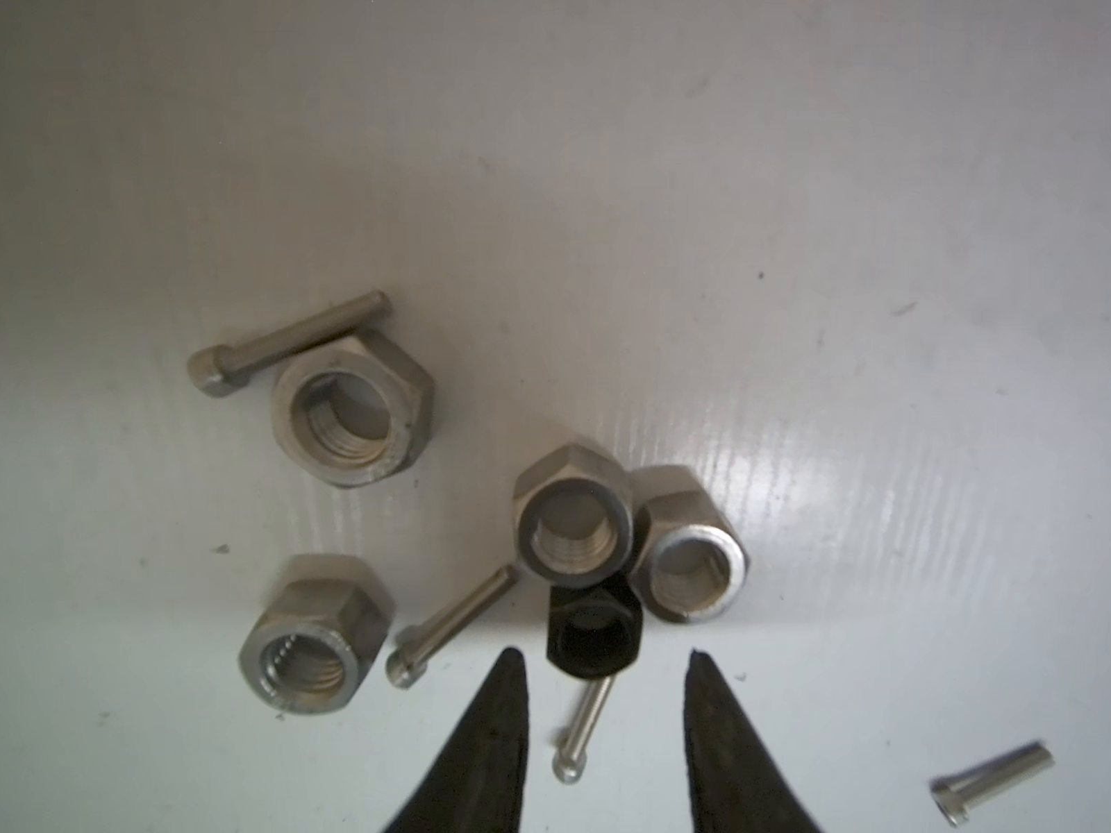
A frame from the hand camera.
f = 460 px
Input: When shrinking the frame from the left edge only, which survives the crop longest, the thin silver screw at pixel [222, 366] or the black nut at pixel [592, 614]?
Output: the black nut
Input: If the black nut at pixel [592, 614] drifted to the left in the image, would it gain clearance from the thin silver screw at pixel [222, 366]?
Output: no
